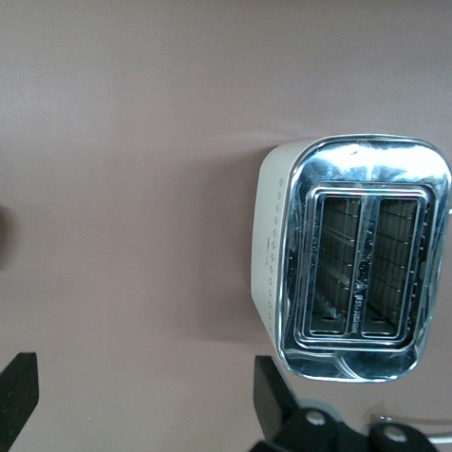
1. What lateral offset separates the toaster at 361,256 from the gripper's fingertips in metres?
Looks like 0.195 meters right.
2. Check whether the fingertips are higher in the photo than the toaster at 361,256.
No.
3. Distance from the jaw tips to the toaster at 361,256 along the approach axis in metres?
0.192 meters ahead.
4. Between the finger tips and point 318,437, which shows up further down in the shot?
Point 318,437 is further down in the shot.
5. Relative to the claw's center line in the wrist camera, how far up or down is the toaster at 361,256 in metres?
0.011 meters up.
